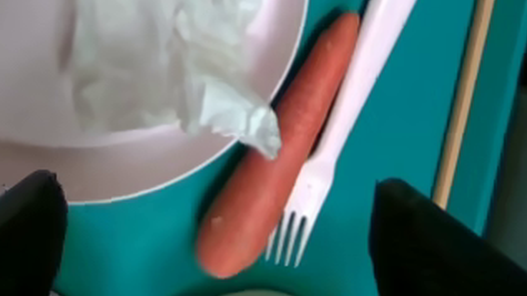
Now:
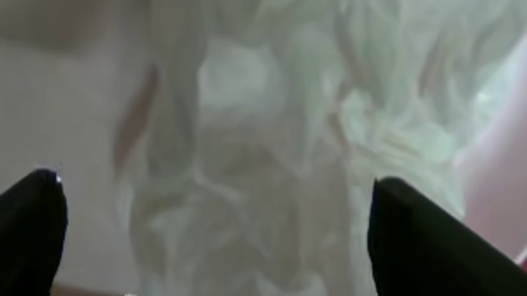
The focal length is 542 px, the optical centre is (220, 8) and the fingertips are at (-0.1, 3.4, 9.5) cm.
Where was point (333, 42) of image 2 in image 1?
out of view
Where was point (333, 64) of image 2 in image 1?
out of view
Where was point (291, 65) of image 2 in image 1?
[143, 0]
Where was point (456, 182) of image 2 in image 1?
[244, 53]
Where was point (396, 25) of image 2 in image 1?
out of view
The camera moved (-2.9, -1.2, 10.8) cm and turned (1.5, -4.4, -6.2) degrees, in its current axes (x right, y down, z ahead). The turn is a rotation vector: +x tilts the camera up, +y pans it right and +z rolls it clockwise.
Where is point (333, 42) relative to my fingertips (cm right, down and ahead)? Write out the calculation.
In image 1: out of view, so can't triangulate
Depth by eye ≈ 11.1 cm
Right of the camera = (x − centre x) × depth / focal length = (333 − 220) × 11.1 / 542 = 2.3 cm
Down from the camera = (y − centre y) × depth / focal length = (42 − 8) × 11.1 / 542 = 0.7 cm
From the fingertips = (right, down, depth) − fingertips = (2.3, 0.7, 11.1) − (-0.1, 3.4, 9.5) = (2.4, -2.7, 1.6) cm
Between the fingers? no
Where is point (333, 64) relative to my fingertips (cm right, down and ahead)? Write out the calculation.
In image 1: out of view, so can't triangulate
Depth by eye ≈ 11.3 cm
Right of the camera = (x − centre x) × depth / focal length = (333 − 220) × 11.3 / 542 = 2.4 cm
Down from the camera = (y − centre y) × depth / focal length = (64 − 8) × 11.3 / 542 = 1.2 cm
From the fingertips = (right, down, depth) − fingertips = (2.4, 1.2, 11.3) − (-0.1, 3.4, 9.5) = (2.5, -2.2, 1.8) cm
Between the fingers? no
